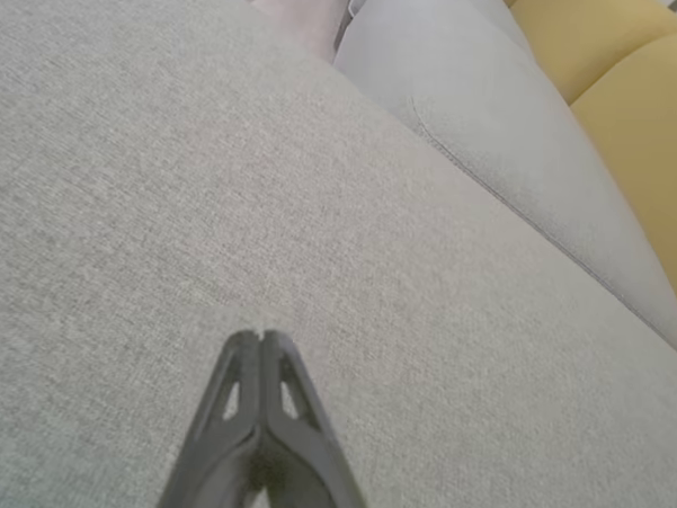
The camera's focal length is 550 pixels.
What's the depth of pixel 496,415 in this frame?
245 millimeters.

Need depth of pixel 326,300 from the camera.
220 millimeters.

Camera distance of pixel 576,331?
Close to 360 millimeters.

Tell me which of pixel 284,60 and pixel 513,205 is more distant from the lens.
That would be pixel 513,205.

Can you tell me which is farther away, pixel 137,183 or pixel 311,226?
Pixel 311,226, it's more distant.

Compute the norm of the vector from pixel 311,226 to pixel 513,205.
The distance is about 486 millimeters.

